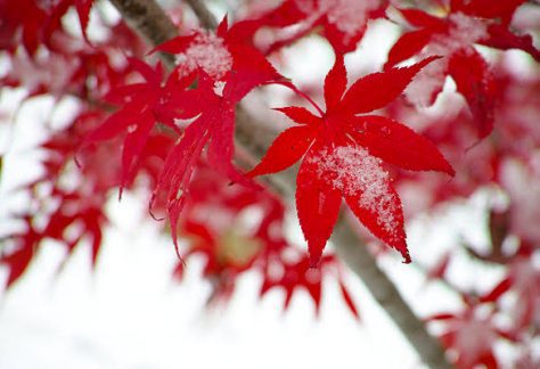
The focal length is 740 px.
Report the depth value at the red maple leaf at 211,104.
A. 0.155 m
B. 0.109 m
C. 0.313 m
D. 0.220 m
D. 0.220 m
